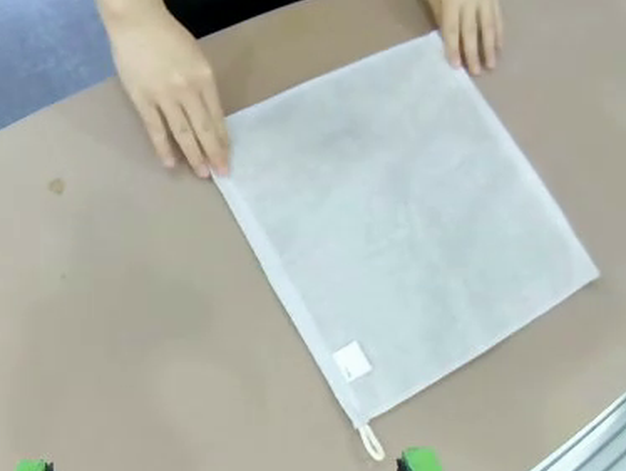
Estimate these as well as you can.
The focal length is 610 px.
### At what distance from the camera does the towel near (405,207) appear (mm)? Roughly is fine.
Somewhere near 648 millimeters.

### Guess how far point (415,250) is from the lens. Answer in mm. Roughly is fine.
Point (415,250) sits about 630 millimeters away.

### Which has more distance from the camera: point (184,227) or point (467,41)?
Farther: point (467,41)

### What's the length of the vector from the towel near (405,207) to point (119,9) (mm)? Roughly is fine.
Somewhere around 355 millimeters.

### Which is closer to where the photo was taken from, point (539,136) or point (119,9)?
Looks like point (119,9).

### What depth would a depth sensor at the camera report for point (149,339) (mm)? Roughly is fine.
Around 557 millimeters.

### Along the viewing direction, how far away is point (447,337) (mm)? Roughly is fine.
The depth is 600 millimeters.

